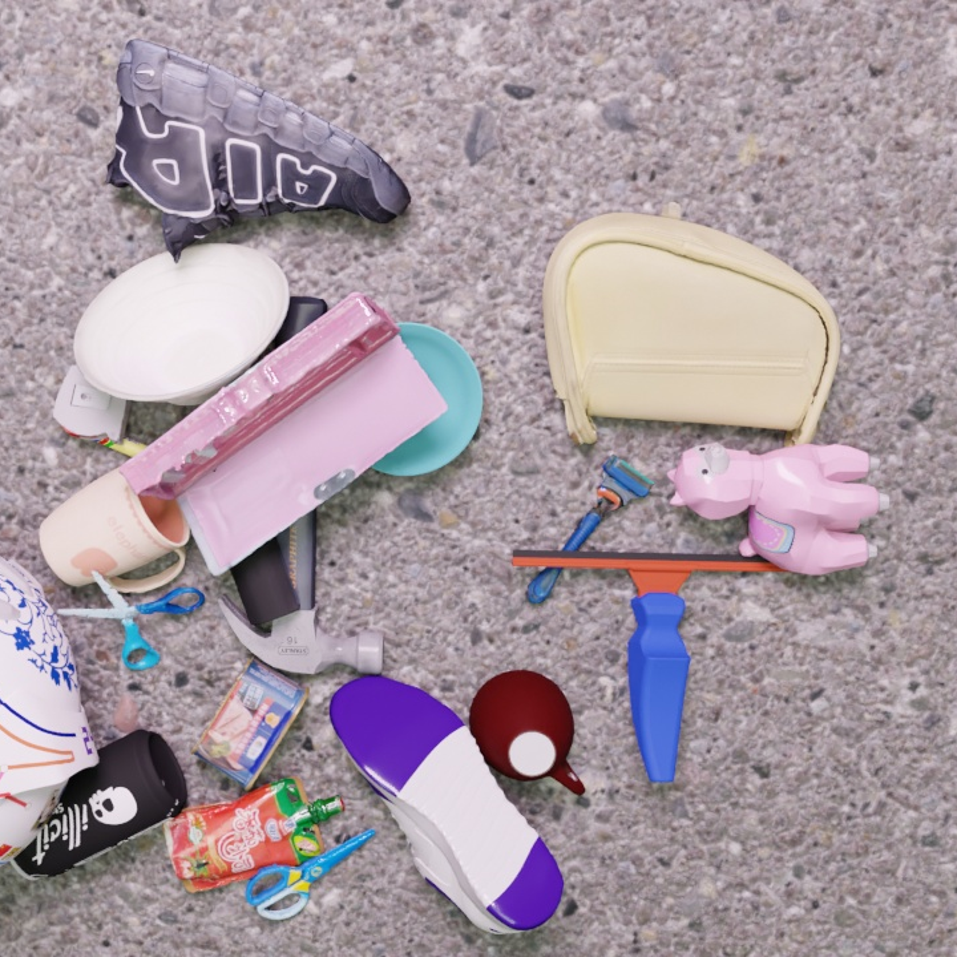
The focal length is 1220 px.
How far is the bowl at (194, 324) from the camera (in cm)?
97.1
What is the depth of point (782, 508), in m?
0.923
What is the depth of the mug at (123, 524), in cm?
101.2
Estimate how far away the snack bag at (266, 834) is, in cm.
105.5
